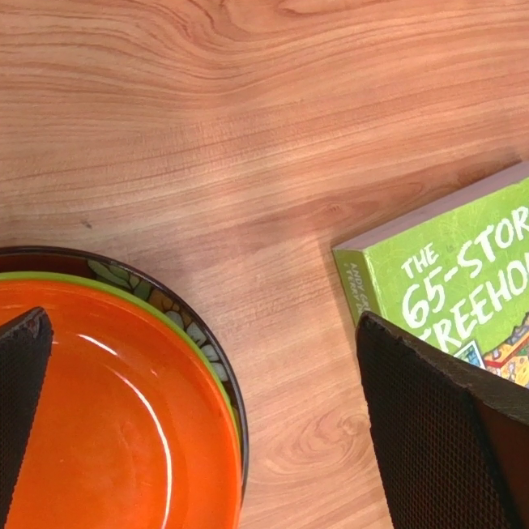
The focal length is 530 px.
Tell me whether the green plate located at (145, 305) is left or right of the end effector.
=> Left
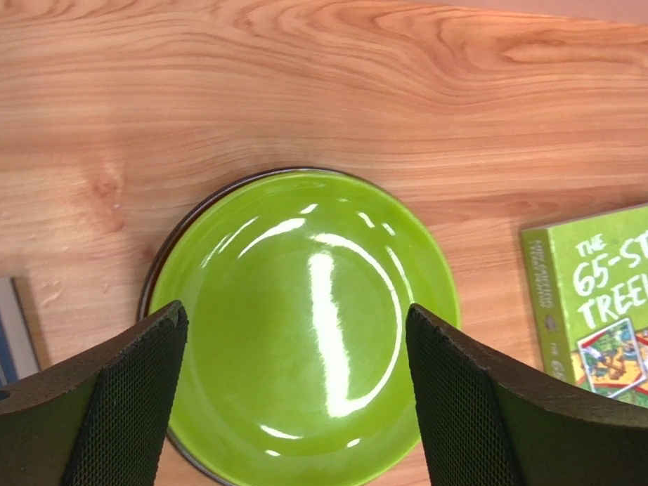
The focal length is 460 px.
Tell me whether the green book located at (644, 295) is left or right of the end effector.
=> Right
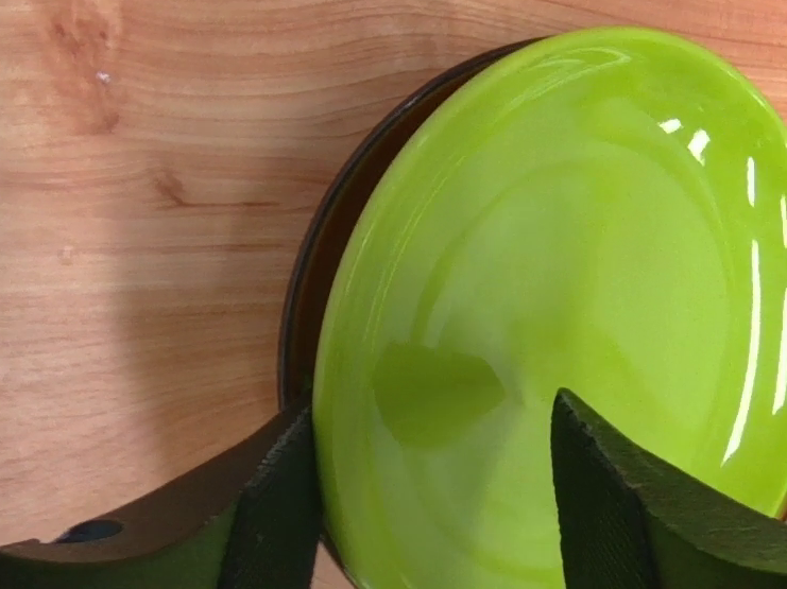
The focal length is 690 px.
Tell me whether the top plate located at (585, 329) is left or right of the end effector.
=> Right
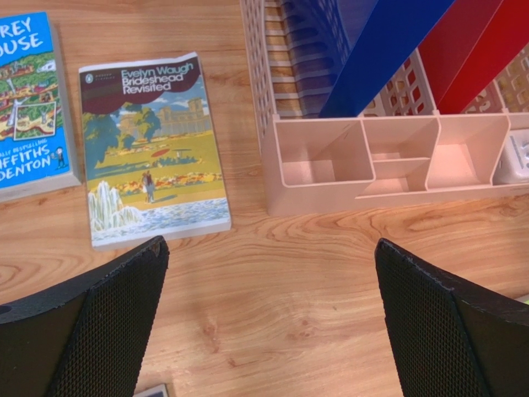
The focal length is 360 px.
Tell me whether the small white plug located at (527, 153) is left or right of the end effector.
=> Right
